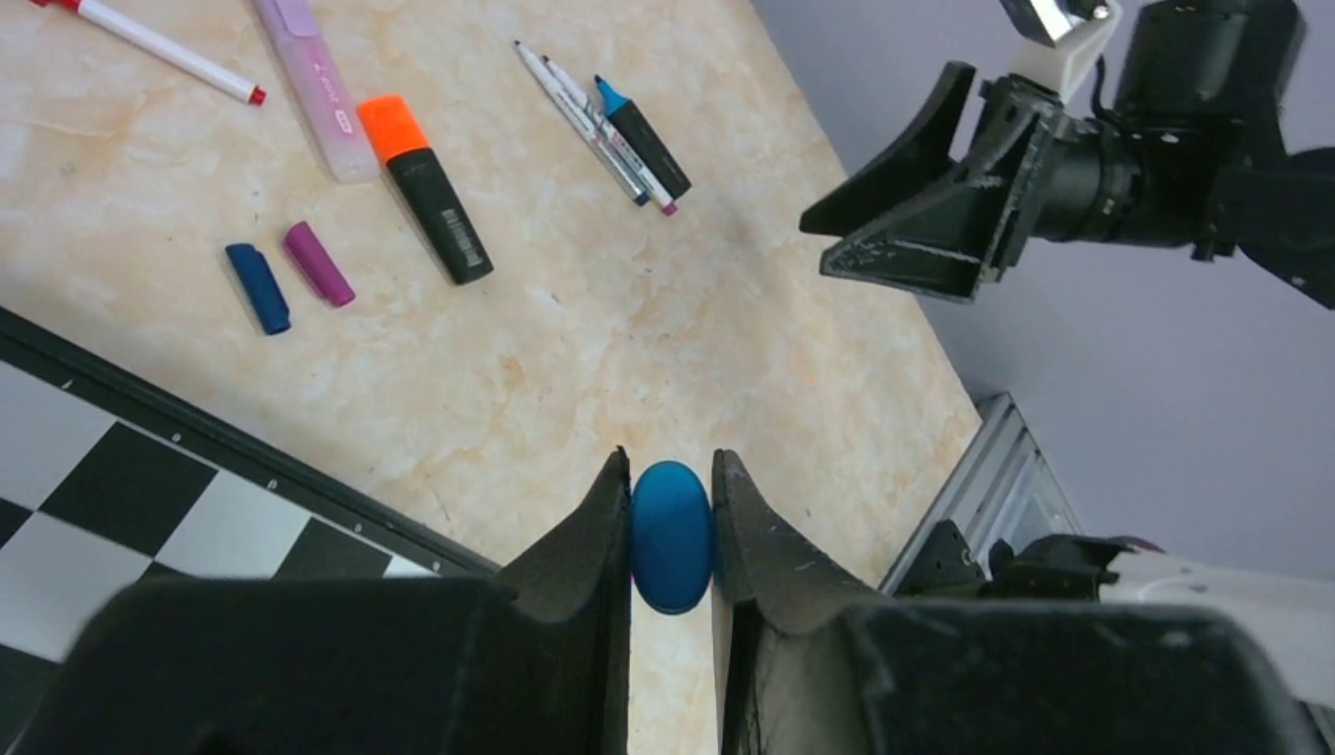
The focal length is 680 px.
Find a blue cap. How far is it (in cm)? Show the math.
Position in the image: (674, 543)
Opposite edges: (672, 461), (672, 614)
Size in the image = 614 - 461 = 153 px
Physical size ≈ 2.6 cm
Distance = focal length · physical size / size in the image = 680 · 2.6 / 153 = 11.6 cm
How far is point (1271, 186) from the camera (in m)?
0.304
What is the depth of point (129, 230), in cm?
28.3
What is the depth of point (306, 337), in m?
0.314
